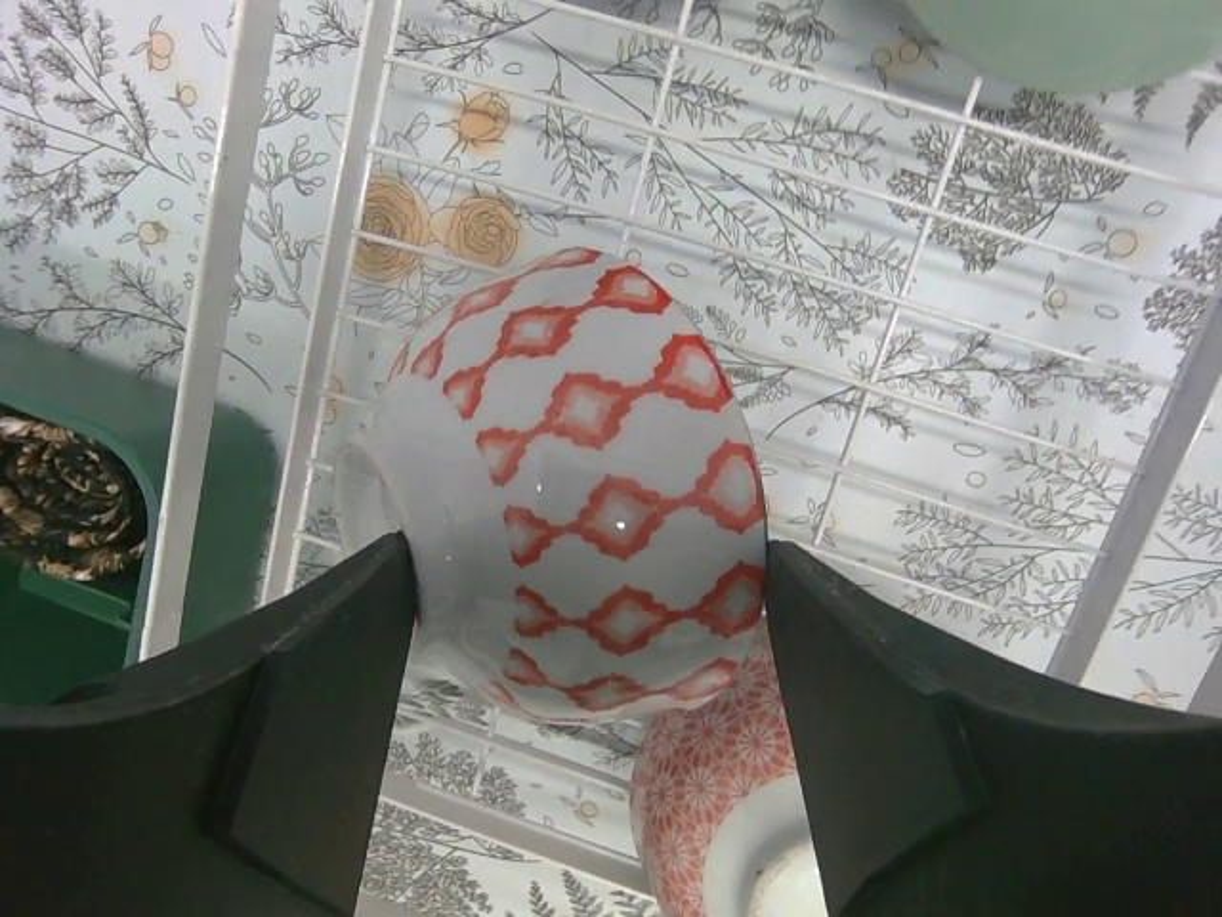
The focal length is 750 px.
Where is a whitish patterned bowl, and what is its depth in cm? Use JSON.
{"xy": [558, 453], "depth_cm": 12.7}
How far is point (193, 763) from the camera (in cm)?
6.8
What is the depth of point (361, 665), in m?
0.115
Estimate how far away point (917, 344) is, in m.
0.262
